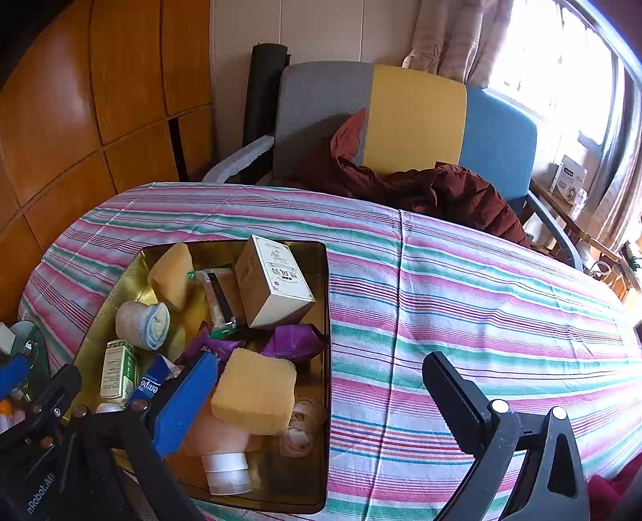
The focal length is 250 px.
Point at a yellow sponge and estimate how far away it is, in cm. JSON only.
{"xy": [252, 396], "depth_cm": 14.8}
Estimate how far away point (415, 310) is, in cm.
29.5
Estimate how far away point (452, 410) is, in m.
0.072
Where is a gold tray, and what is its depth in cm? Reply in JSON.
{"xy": [288, 485], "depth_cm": 15.4}
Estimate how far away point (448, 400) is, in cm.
7.6
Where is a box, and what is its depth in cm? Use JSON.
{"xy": [273, 286], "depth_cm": 21.4}
